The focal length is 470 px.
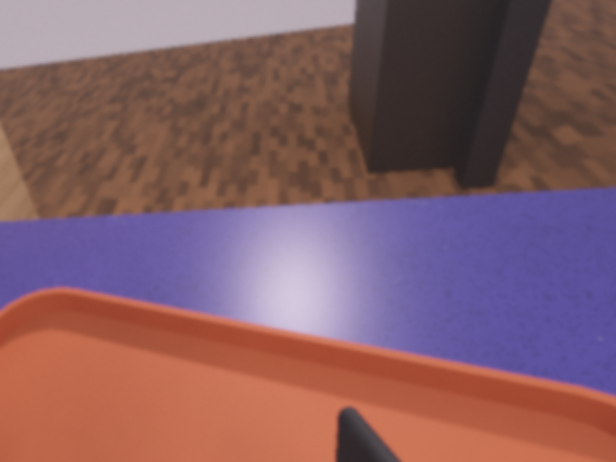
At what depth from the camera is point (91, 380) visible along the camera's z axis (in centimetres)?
19.6

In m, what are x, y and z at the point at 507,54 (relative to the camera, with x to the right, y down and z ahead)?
(0.574, -0.526, 1.819)

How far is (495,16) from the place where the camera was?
6.039ft

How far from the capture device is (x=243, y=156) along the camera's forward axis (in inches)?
94.20

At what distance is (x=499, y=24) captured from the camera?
71.15 inches

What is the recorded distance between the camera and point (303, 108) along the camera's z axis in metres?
2.888

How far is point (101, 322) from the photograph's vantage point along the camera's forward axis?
0.752 ft

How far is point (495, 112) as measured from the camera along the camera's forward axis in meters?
1.918

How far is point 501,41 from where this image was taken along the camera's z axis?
5.891 ft

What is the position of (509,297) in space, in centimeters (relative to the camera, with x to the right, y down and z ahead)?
(9.2, 3.6, 25.9)

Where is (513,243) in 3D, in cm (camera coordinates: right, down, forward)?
(10.5, 1.1, 29.8)

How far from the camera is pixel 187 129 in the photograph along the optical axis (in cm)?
271.7
